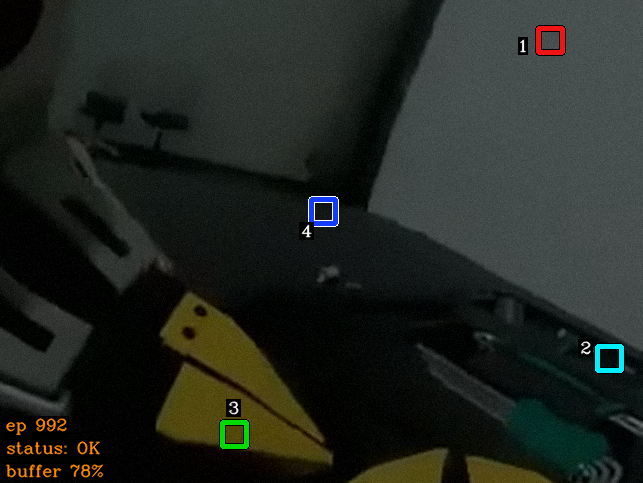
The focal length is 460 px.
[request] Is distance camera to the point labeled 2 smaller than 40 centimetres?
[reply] yes
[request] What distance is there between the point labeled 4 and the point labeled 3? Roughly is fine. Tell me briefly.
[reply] 62 centimetres
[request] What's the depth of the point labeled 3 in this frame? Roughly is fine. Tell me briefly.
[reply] Around 10 centimetres.
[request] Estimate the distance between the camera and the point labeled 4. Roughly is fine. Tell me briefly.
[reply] 72 centimetres.
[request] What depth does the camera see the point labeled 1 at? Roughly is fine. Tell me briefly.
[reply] Somewhere near 63 centimetres.
